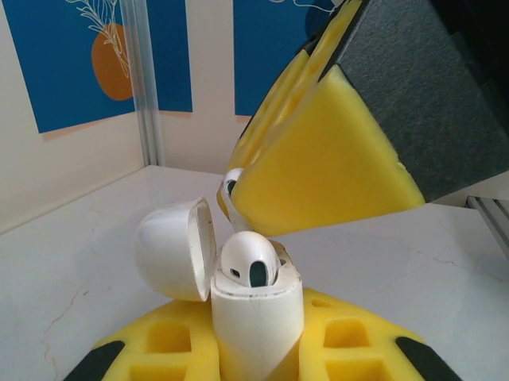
- the white earbud @ (250, 261) span across: 13mm.
